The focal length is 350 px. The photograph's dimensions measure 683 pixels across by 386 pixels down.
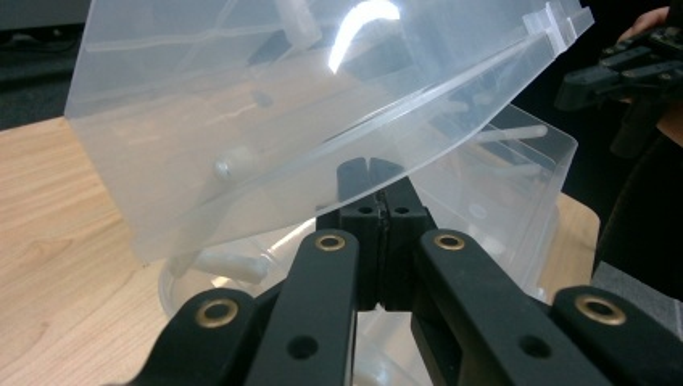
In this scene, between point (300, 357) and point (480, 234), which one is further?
point (480, 234)

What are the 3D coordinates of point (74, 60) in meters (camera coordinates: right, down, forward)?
(-1.264, -0.632, 1.644)

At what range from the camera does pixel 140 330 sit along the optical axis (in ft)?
0.866

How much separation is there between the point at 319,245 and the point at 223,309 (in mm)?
25

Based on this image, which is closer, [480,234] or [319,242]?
[319,242]

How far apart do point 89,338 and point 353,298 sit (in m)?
0.280

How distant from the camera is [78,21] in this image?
142.9 cm

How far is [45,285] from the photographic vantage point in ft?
0.888

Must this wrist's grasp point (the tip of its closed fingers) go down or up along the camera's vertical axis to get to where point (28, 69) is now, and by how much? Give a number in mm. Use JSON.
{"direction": "up", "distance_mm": 531}

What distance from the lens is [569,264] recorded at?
439 millimetres

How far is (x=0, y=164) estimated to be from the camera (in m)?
0.342

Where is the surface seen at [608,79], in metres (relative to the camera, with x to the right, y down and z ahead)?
(0.198, -0.084, 0.257)

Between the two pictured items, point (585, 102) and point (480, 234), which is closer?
point (585, 102)

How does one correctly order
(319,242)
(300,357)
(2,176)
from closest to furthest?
1. (300,357)
2. (319,242)
3. (2,176)

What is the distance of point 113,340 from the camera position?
0.255 meters

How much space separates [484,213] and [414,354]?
225mm

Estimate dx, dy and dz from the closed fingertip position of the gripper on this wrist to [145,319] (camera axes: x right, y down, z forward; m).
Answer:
(-0.157, 0.103, 0.163)

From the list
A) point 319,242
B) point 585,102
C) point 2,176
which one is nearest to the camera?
point 319,242

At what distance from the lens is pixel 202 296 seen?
63 millimetres

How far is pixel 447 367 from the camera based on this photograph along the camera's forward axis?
69 mm

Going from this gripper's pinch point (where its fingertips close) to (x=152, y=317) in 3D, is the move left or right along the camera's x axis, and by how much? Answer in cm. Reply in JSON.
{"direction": "left", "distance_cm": 15.3}

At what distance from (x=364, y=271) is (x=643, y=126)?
1.164 feet

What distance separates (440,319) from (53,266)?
33.1 centimetres

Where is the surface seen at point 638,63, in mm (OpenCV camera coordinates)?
(243, -106, 283)

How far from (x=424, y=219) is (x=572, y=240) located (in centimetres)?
49.6

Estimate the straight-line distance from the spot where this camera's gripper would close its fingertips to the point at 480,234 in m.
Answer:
0.361

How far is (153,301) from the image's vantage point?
0.924 feet
